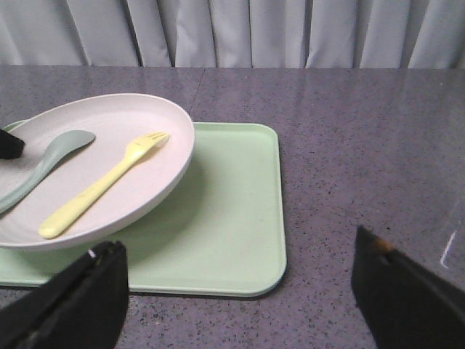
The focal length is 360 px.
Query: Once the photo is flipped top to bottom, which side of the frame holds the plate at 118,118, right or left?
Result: Left
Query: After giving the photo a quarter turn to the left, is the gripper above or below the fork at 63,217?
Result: Above
